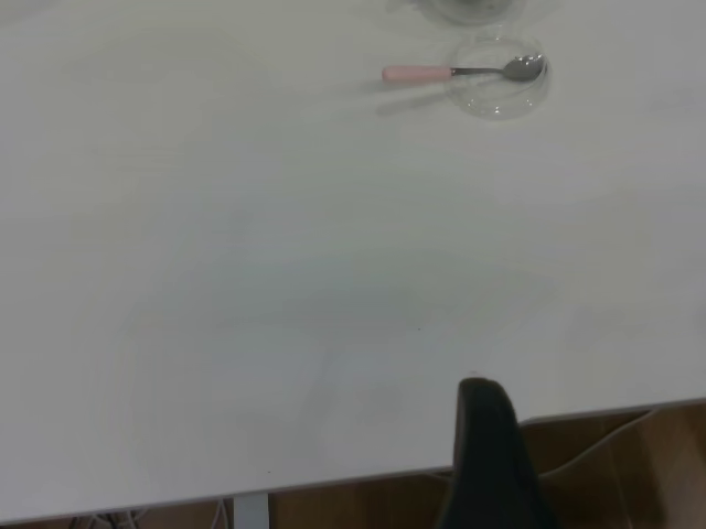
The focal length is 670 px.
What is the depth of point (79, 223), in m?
0.54
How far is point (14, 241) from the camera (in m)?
0.54
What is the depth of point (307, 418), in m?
0.47
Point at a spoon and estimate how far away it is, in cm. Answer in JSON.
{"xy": [523, 68], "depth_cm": 57.6}
